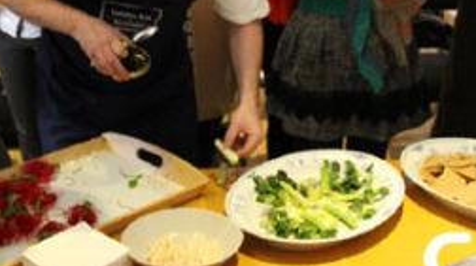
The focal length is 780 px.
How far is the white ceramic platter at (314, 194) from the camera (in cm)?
144.5
